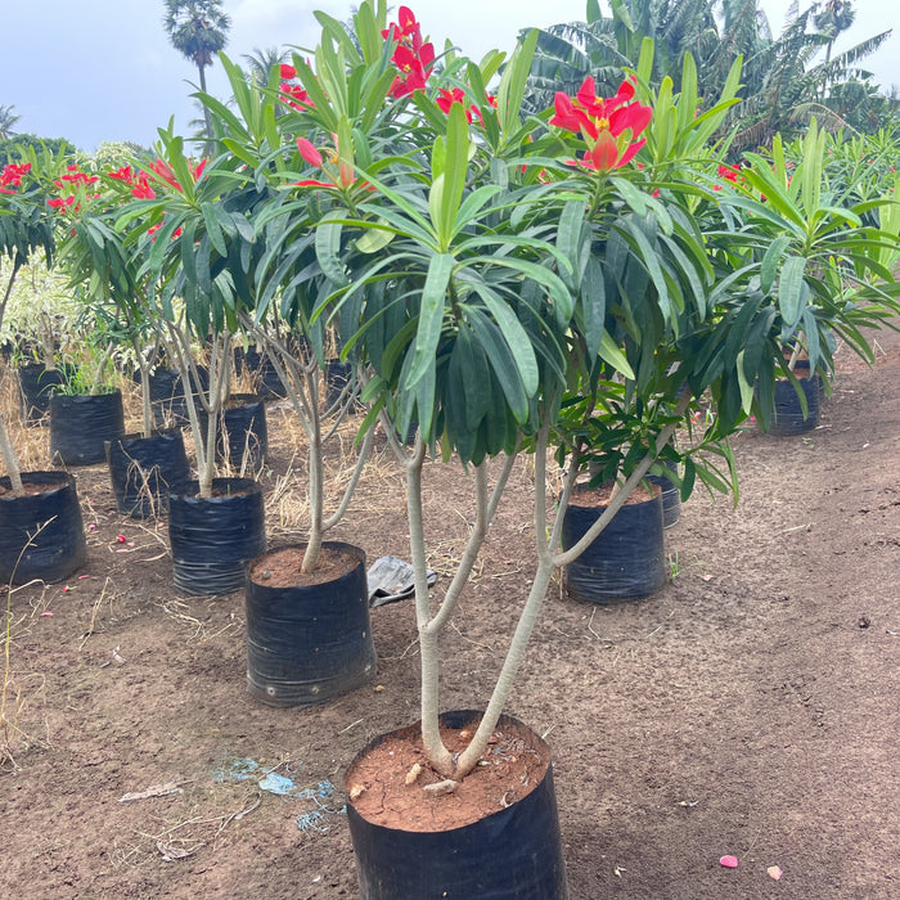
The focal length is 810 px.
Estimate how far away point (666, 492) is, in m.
4.035
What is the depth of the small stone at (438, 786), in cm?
164.6
